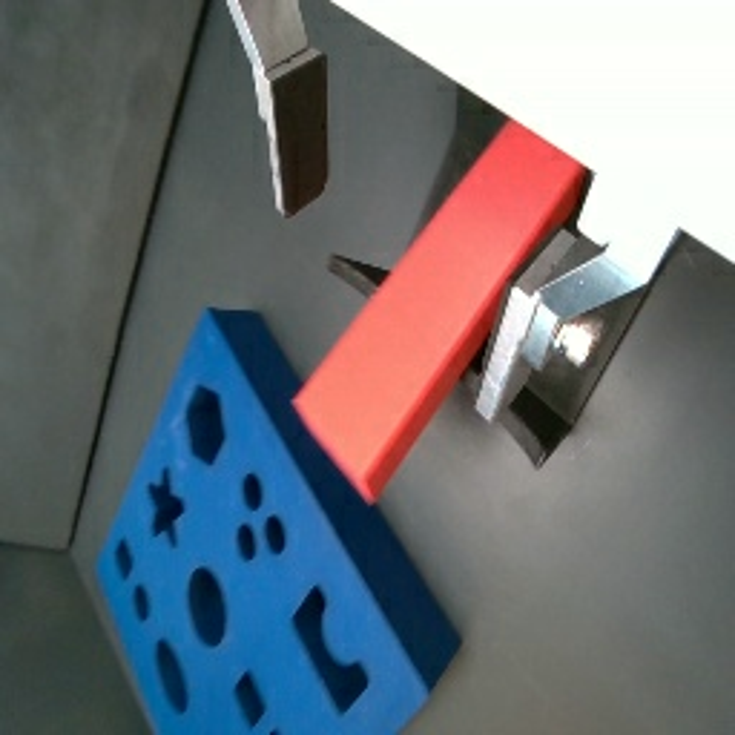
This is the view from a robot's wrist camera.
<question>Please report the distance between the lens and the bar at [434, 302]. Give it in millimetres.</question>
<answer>Approx. 188 millimetres</answer>
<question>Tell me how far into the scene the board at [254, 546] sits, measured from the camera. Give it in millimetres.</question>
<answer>Approx. 308 millimetres</answer>
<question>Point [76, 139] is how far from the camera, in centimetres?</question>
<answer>Approx. 38.3 centimetres</answer>
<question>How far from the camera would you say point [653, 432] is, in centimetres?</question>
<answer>Approx. 21.4 centimetres</answer>
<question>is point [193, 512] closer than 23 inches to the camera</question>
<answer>Yep</answer>
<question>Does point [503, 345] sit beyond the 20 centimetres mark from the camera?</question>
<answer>Nope</answer>
